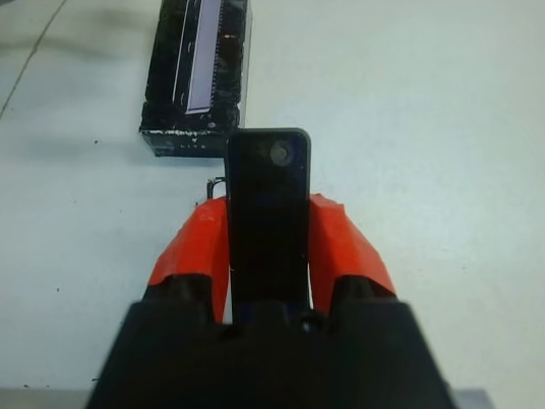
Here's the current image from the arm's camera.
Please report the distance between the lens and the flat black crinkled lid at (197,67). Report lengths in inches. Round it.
about 7 inches

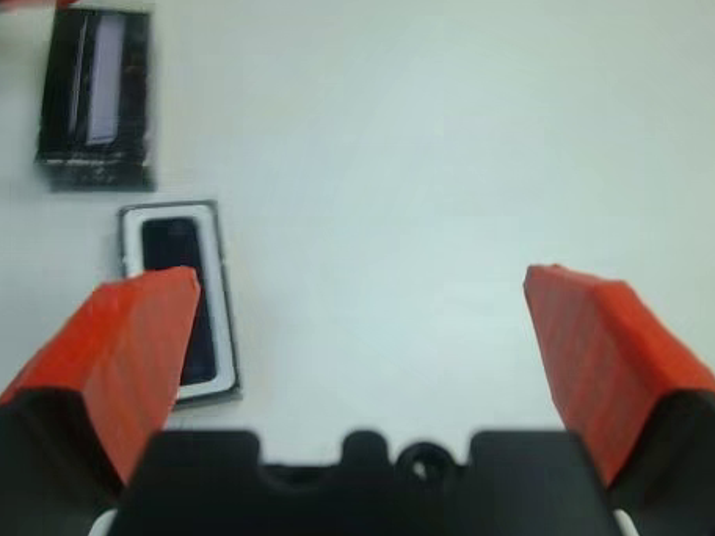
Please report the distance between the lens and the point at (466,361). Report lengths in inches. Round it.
about 11 inches

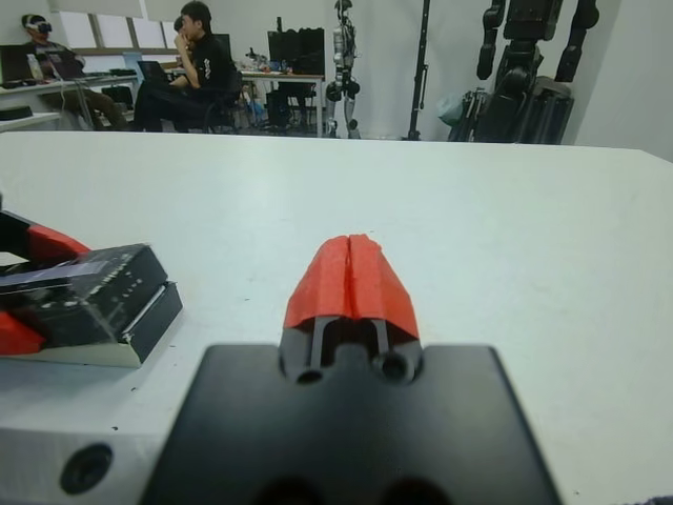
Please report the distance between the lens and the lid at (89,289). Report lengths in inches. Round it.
about 5 inches

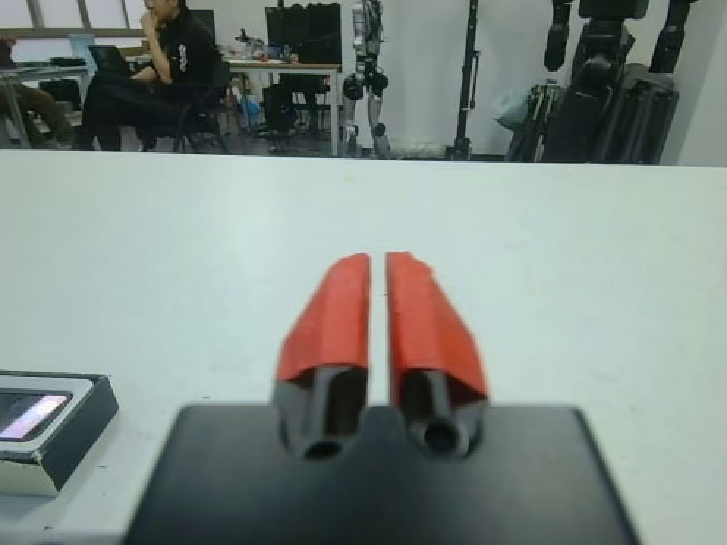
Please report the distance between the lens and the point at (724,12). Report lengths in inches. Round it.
about 61 inches

